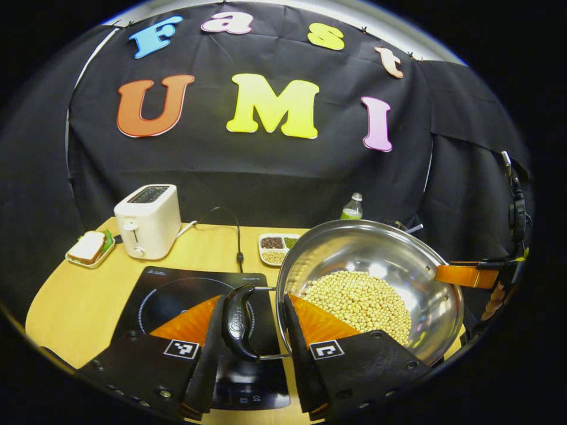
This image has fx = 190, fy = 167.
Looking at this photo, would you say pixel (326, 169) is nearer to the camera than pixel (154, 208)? no
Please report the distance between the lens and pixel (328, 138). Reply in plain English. That's 66.3 cm.
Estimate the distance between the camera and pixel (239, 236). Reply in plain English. Maybe 54.3 cm.
